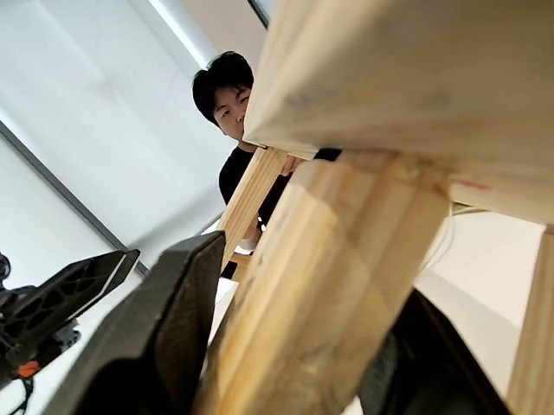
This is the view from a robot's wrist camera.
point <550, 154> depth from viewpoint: 0.049 m
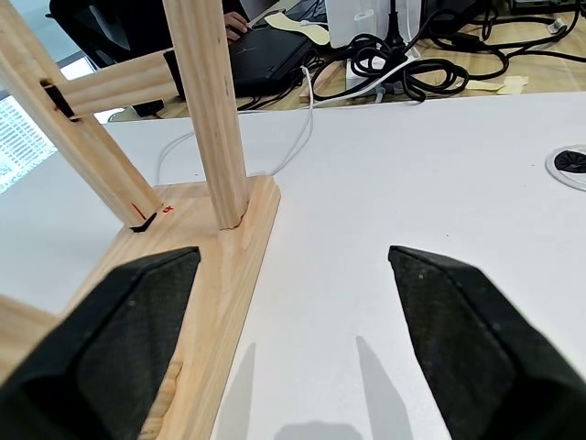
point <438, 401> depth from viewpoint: 0.072 m
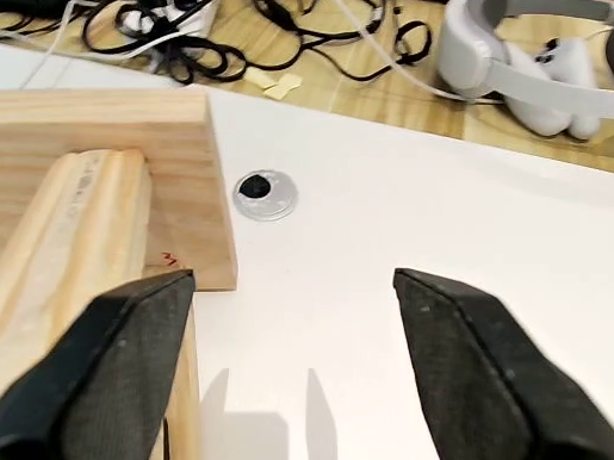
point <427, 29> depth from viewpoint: 0.471 m
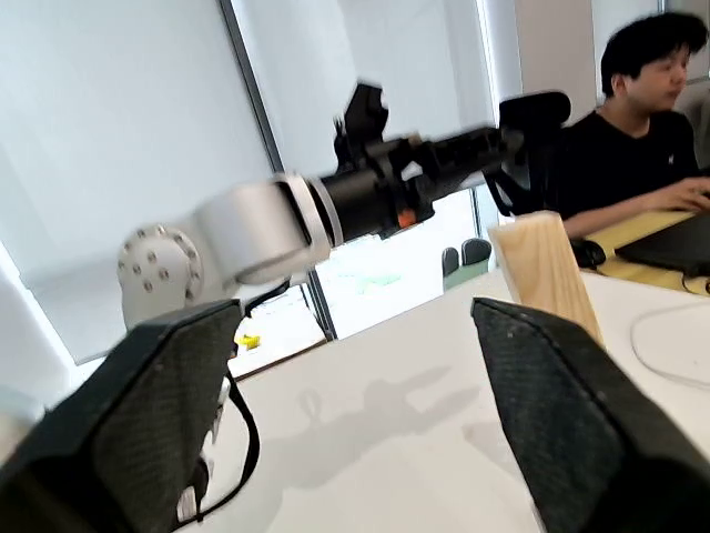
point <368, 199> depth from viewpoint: 0.218 m
